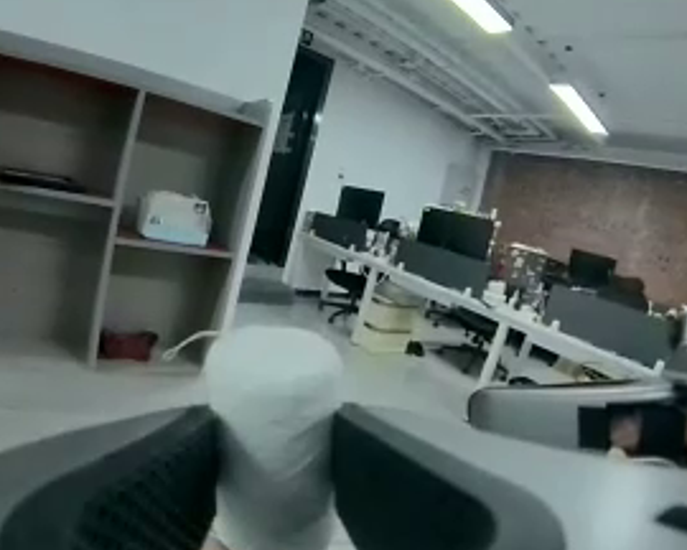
### I want to know how far the small white cylinder at pixel [273, 439] is from the camera.
a) 0.05 metres
b) 0.07 metres
c) 0.10 metres
d) 0.03 metres
c

### how far the spot at [576, 92] from the spot at [538, 42]
a) 0.52 metres
b) 0.16 metres
c) 0.23 metres
d) 0.35 metres
a

### The spot at [576, 92] and the spot at [545, 314]: which of them is farther from the lens?
a) the spot at [545, 314]
b) the spot at [576, 92]
b

### At what distance from the camera does the spot at [522, 271] appear?
a) 1.72 metres
b) 2.55 metres
b

